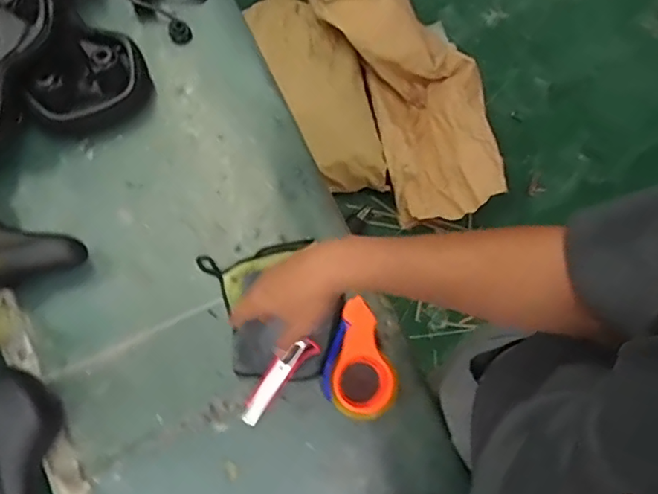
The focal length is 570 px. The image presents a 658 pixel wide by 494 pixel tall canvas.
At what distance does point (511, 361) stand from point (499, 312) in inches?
5.79

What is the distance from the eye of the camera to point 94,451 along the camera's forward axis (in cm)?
79.1

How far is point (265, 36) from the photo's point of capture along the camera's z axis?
160.3cm

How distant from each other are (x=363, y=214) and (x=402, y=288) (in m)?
1.121

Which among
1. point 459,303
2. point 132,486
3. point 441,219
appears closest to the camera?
point 459,303

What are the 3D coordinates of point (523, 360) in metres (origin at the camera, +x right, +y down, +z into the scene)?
(0.210, 0.123, 0.616)

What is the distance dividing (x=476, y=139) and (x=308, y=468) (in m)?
1.068

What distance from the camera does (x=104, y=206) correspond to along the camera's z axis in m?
0.869

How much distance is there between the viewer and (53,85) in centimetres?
82.3

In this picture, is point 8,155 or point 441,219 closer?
point 8,155

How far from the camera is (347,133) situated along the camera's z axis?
161.3cm

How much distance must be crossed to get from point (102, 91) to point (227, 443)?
1.838ft

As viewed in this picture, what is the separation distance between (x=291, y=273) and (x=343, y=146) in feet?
3.689

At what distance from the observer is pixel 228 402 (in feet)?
2.705

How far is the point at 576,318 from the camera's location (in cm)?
49.0

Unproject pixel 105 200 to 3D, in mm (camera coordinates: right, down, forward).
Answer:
(-344, -72, 872)

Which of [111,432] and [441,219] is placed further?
[441,219]

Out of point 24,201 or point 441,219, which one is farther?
point 441,219

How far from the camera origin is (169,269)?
859mm

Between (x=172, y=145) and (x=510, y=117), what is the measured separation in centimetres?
114.4

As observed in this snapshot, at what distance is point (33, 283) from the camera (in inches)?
32.88

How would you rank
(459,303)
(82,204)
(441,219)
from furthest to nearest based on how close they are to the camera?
(441,219)
(82,204)
(459,303)

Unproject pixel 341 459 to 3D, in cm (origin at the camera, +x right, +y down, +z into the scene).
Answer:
(1.8, 30.3, 81.2)
